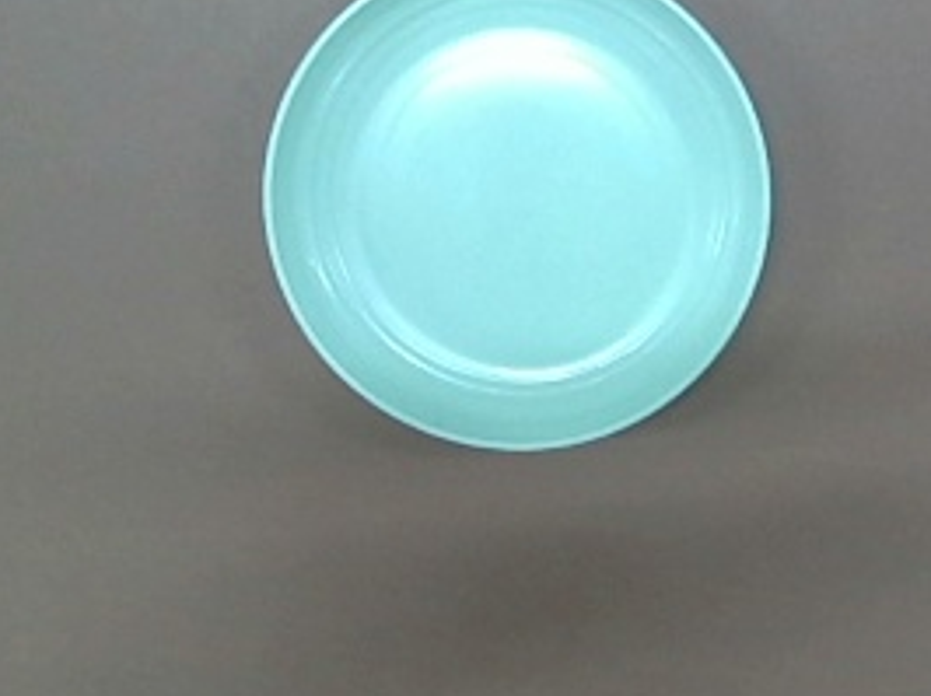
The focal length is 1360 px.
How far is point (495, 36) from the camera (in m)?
0.538
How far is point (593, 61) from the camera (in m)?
0.540
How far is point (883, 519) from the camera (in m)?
0.578
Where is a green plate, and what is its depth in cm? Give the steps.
Position in the image: (512, 197)
Endpoints: (267, 197), (768, 197)
Span in pixels = 768 − 267 = 501 px
Physical span ≈ 19.6 cm
Distance = focal length × physical span / span in pixels = 1360 × 19.6 / 501 = 53.2 cm
